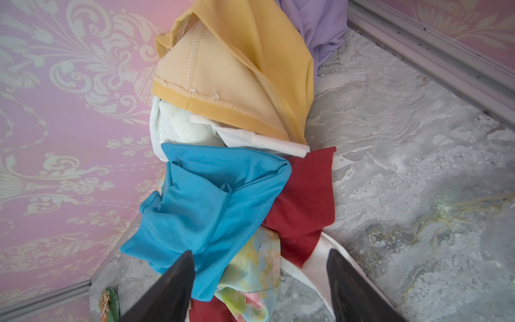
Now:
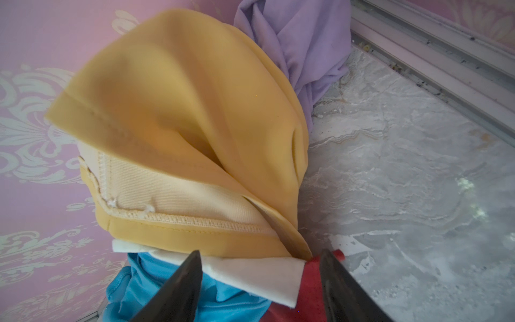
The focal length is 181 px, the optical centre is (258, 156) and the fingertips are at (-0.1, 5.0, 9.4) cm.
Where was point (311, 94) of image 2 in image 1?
[317, 58]
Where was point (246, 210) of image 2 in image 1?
[272, 112]
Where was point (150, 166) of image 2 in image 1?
[233, 50]
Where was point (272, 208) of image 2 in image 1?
[290, 107]
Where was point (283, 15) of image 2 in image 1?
out of view
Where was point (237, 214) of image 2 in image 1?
[266, 113]
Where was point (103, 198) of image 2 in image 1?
[185, 89]
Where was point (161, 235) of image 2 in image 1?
[222, 114]
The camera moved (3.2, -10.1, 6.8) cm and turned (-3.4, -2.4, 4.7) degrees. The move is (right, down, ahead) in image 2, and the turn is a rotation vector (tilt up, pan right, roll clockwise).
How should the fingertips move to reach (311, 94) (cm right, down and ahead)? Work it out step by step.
In image 1: (317, 58)
Lens distortion: small, but non-square pixels can throw off triangulation
Depth: about 18.7 cm
Right of the camera: about 5.4 cm
Down from the camera: about -6.0 cm
From the fingertips = (right, down, depth) - fingertips = (5.4, -6.0, 18.7) - (-0.1, 5.0, 9.4) = (5.5, -11.0, 9.3) cm
If I closed now, would that point be between the fingertips? no
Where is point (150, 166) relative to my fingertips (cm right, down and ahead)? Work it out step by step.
In image 1: (233, 50)
Lens distortion: small, but non-square pixels can throw off triangulation
Depth: about 9.2 cm
Right of the camera = (x - centre x) * depth / focal length = (150 - 258) * 9.2 / 181 = -5.5 cm
Down from the camera = (y - centre y) * depth / focal length = (166 - 156) * 9.2 / 181 = 0.5 cm
From the fingertips = (right, down, depth) - fingertips = (-5.5, 0.5, 9.2) - (-0.1, 5.0, 9.4) = (-5.4, -4.5, -0.2) cm
If I closed now, would that point be between the fingertips? no
